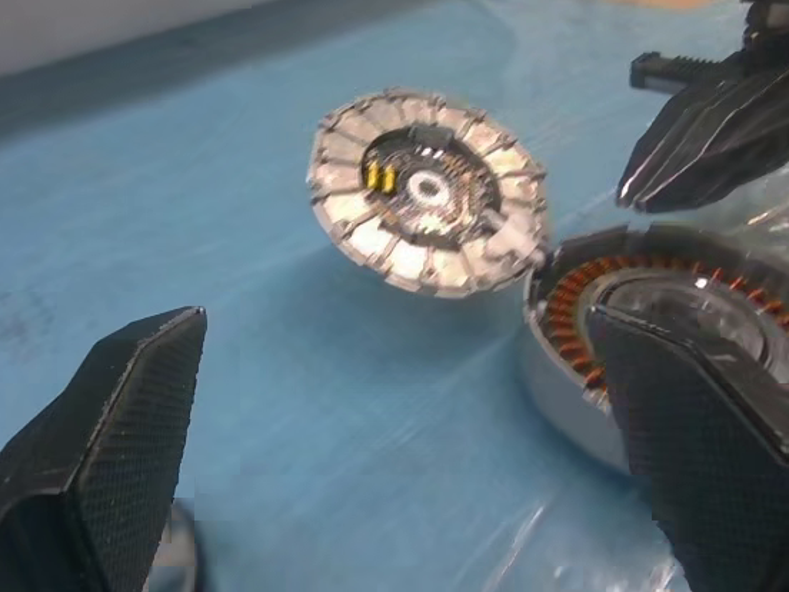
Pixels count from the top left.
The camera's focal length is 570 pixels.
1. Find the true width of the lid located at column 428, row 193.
3.4 inches
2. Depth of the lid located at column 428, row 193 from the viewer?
8.1 inches
